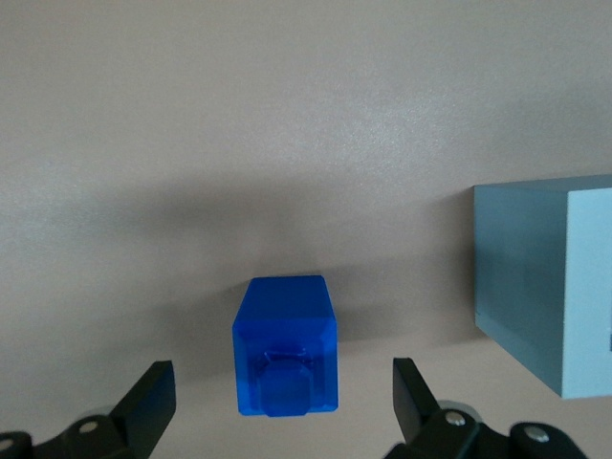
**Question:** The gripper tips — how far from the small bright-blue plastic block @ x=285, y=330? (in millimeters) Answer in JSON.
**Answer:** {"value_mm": 13}

